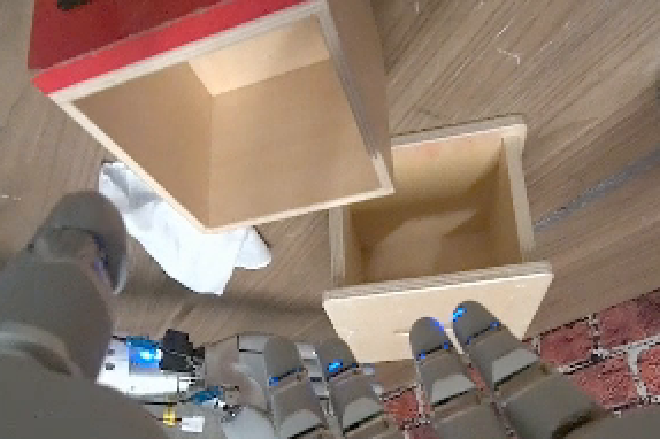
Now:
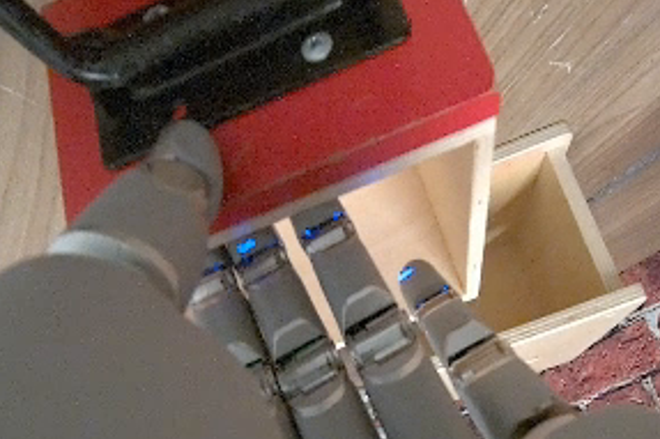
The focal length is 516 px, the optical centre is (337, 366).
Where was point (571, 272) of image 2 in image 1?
[507, 248]
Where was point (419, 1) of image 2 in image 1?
out of view
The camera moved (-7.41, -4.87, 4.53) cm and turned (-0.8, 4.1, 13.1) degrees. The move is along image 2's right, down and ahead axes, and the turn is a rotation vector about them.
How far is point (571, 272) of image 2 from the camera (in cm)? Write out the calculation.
Match in image 1: (507, 248)
Lens distortion: small, but non-square pixels can throw off triangulation
Depth by eye: about 32.1 cm
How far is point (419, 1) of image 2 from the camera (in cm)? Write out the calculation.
Match in image 1: out of view, so can't triangulate
Depth by eye: about 12.4 cm
